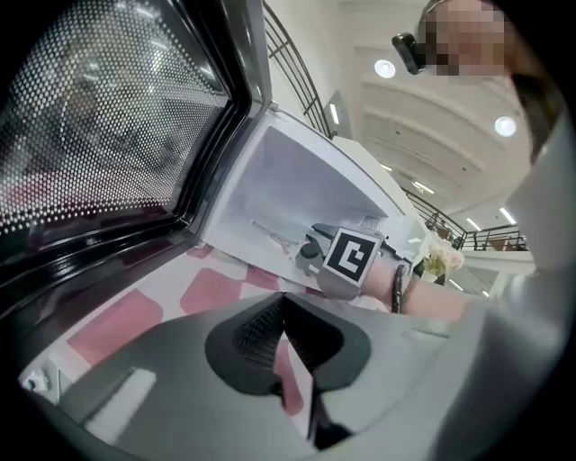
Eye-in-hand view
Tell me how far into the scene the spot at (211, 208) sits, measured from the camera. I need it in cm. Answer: 17.5 cm from the camera.
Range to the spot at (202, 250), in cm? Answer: Looks like 19.3 cm.
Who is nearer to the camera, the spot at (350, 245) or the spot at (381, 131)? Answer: Should be the spot at (350, 245).
